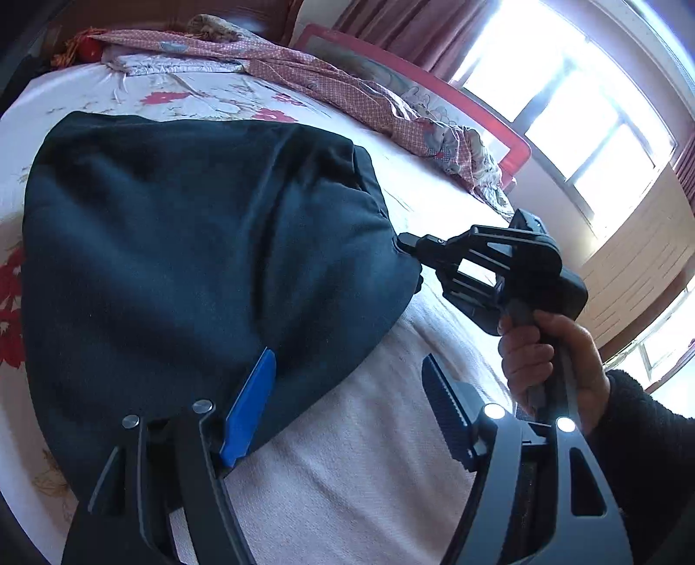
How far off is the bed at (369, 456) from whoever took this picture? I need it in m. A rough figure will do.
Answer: 0.14 meters.
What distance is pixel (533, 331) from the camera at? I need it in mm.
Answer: 167 millimeters.
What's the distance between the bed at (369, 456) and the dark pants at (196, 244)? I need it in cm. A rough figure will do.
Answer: 17 centimeters.
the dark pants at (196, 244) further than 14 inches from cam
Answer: Nope.
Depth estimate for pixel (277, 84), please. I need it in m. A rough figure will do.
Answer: 0.65 meters.
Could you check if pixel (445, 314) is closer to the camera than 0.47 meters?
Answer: Yep.
